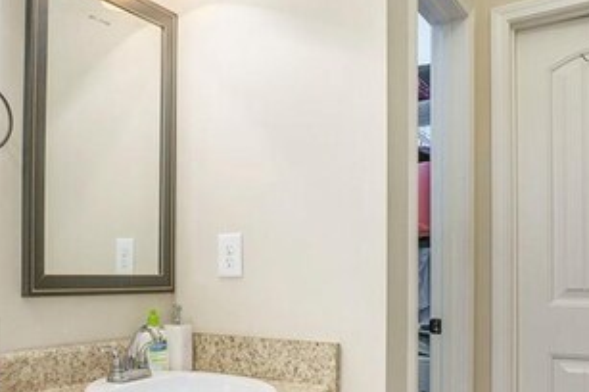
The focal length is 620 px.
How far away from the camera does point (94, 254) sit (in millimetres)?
1599

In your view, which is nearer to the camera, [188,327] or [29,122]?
[29,122]

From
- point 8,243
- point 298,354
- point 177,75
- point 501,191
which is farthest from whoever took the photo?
point 501,191

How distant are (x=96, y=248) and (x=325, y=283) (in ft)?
2.02

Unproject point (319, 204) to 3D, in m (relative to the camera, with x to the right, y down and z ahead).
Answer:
(0.06, 0.03, 1.68)

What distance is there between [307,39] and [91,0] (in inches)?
23.5

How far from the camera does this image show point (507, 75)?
256cm

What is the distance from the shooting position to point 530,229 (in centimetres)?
250

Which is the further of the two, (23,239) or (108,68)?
(108,68)

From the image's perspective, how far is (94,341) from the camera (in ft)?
5.13

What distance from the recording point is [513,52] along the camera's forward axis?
2598 mm

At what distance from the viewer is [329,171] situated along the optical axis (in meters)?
1.68

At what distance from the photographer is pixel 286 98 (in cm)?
176

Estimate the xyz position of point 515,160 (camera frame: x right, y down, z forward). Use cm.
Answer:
(79, -12, 254)

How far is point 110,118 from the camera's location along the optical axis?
1702 mm

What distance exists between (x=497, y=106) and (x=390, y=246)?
1.14 meters

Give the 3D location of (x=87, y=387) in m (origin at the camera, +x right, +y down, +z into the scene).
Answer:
(-0.50, 0.46, 1.40)

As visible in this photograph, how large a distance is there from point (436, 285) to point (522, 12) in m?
1.04

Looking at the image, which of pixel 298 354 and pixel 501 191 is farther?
pixel 501 191

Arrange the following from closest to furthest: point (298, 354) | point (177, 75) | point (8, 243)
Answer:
point (8, 243) < point (298, 354) < point (177, 75)

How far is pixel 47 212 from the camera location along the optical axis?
146 centimetres

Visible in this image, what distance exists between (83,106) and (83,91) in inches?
1.6

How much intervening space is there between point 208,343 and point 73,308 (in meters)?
0.43
